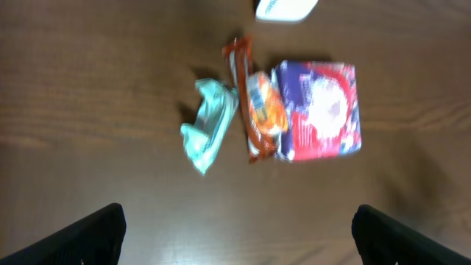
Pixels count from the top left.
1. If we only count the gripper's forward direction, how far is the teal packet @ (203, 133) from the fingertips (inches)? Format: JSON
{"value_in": 7.4}
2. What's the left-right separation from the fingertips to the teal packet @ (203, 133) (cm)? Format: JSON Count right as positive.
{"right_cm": -4.1}
